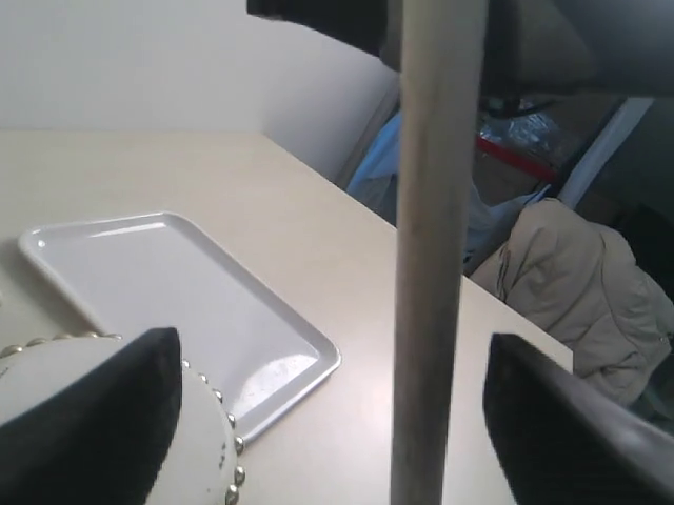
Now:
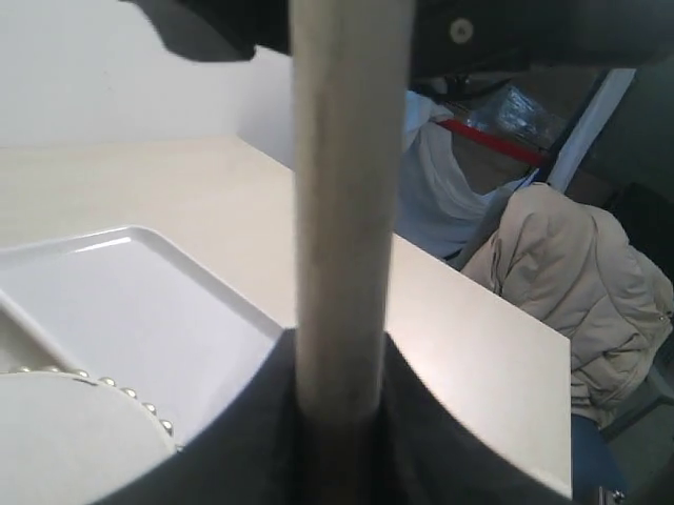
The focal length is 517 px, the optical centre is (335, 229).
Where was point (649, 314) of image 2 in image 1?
[649, 334]
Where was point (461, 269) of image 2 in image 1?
[470, 277]
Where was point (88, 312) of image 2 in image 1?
[129, 290]
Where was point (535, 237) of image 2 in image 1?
[544, 251]
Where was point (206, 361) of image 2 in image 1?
[235, 343]
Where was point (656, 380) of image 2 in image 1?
[650, 398]
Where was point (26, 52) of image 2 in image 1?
[77, 40]
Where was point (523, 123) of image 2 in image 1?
[536, 139]
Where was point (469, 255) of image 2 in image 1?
[476, 264]
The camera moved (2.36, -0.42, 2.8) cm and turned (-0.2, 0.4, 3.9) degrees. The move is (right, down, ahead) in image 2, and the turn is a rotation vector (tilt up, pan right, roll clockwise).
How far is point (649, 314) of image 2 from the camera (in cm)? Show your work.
Same point in image 1: (649, 334)
Lens distortion: small
With the camera's turn undone = (649, 334) rotated by (0.2, -0.4, -3.9) degrees = (650, 310)
Shift in y = 310 - 314 = -4 px, too small to triangulate
Depth ~ 133.6 cm
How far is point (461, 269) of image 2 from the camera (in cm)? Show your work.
Same point in image 1: (470, 277)
Lens distortion: small
With the camera's turn undone = (470, 277) rotated by (0.2, -0.4, -3.9) degrees = (469, 266)
Shift in x = 469 - 461 = 8 px, too small to triangulate
Depth ~ 144.9 cm
